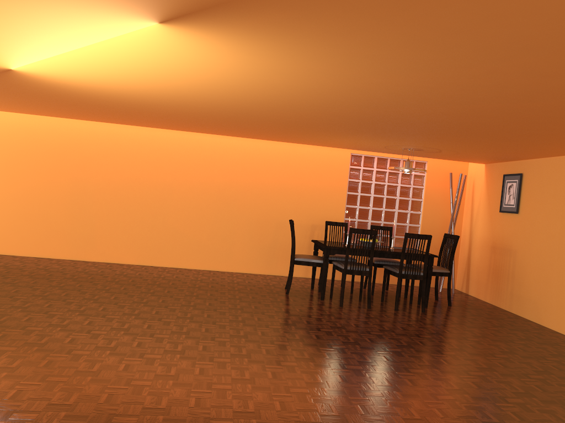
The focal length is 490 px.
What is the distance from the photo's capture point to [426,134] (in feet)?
14.2

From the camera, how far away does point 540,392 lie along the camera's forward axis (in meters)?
2.98

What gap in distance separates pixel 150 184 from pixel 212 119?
1937mm

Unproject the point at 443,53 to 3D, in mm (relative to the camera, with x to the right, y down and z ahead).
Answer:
(683, -674, 2078)

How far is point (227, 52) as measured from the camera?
237 centimetres

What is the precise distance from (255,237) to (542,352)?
3.58 m

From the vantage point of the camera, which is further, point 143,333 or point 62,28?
point 143,333

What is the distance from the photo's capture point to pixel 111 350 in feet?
9.86

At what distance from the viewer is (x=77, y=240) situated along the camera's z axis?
616 centimetres

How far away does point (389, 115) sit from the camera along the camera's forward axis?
362 centimetres

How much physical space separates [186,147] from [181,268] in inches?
61.2

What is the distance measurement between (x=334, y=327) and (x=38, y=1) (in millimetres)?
3122

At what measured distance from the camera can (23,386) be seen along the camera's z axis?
2385mm

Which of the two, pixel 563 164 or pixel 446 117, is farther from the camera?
pixel 563 164

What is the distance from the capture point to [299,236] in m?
6.50

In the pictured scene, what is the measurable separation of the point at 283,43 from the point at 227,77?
828 mm

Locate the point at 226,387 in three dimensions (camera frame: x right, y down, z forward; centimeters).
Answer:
(-30, 94, 261)

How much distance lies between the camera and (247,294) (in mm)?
5051

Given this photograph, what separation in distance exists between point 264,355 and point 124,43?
2038 millimetres

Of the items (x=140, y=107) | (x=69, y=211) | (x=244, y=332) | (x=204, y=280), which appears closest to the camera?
(x=244, y=332)

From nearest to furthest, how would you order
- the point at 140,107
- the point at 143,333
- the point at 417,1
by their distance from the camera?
the point at 417,1 < the point at 143,333 < the point at 140,107

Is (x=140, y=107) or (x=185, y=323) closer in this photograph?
(x=185, y=323)

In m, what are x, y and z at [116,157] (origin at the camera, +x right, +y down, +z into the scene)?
(-2.09, -0.69, 6.18)
